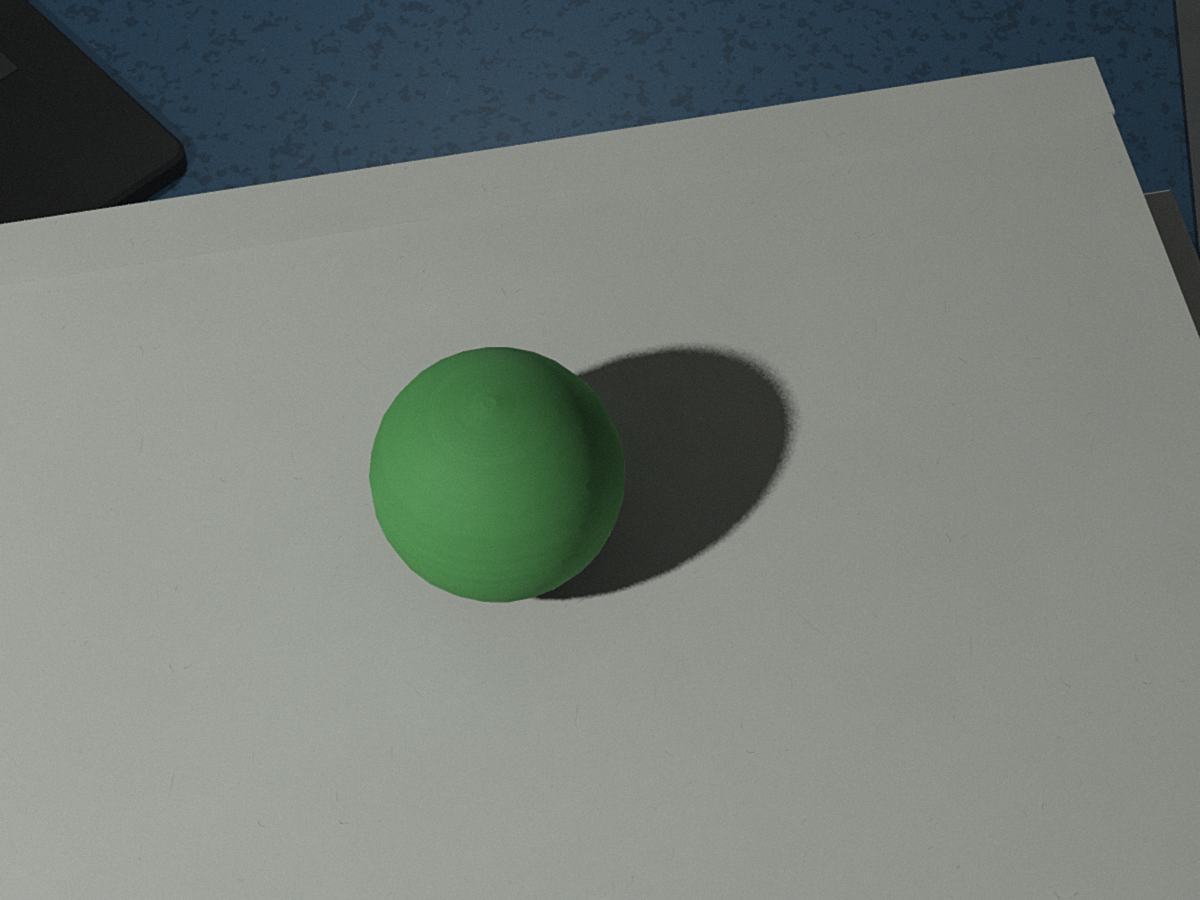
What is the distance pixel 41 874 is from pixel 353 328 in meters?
0.11

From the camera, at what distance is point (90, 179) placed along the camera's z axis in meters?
1.01

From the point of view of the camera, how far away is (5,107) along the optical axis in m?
1.03

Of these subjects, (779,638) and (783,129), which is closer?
(779,638)

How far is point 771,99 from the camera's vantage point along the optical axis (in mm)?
1038

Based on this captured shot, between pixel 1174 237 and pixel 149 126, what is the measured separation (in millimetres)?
656

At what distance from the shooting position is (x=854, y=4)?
106.7cm

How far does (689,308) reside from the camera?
1.377 ft

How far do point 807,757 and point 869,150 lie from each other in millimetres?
122

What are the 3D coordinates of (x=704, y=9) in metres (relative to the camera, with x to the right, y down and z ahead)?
(0.046, -0.194, 1.067)

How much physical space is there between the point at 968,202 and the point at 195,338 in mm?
138

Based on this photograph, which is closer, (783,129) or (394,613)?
(394,613)

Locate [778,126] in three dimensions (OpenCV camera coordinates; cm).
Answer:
(3.2, -5.9, 44.1)

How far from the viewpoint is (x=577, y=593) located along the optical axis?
0.39 m

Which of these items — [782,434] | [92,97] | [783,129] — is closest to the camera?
[782,434]

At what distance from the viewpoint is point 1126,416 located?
405mm

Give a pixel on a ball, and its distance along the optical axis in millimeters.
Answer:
[497, 474], 358 millimeters

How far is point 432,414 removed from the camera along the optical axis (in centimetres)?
36.3
